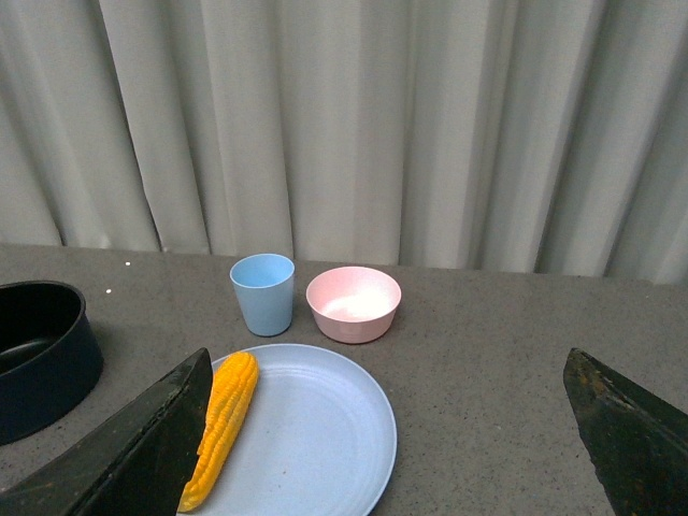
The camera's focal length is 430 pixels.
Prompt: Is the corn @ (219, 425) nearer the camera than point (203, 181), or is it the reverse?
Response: the corn @ (219, 425)

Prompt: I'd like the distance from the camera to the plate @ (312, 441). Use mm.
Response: 400 mm

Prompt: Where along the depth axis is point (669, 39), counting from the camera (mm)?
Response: 490 mm

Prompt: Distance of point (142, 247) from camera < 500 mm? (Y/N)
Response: N

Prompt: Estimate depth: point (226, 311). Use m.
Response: 0.588 m

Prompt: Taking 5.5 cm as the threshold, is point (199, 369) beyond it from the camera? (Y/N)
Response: Y

